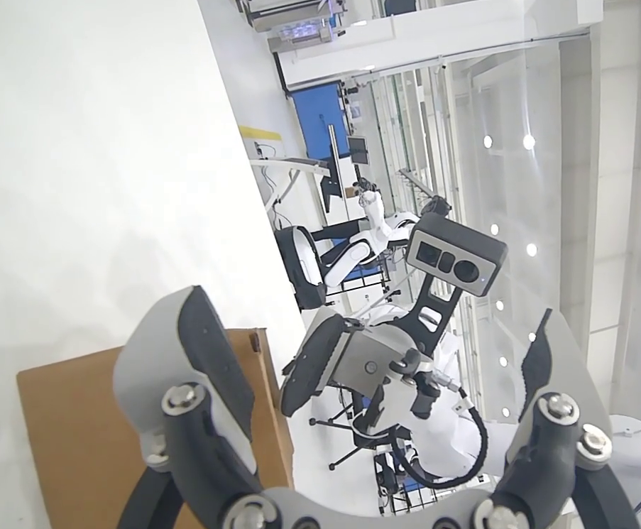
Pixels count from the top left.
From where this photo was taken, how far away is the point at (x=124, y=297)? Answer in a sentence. The distance from the camera to the point at (x=124, y=297) is 230 millimetres.
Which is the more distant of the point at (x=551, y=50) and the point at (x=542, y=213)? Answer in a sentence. Of the two, the point at (x=551, y=50) and the point at (x=542, y=213), the farther is the point at (x=542, y=213).
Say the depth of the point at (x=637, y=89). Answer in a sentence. The depth of the point at (x=637, y=89) is 3251 millimetres.
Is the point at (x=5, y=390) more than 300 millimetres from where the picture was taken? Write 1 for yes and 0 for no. 0
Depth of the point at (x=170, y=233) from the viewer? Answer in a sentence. The depth of the point at (x=170, y=233) is 305 millimetres.
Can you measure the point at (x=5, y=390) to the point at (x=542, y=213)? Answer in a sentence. The point at (x=5, y=390) and the point at (x=542, y=213) are 5748 millimetres apart.
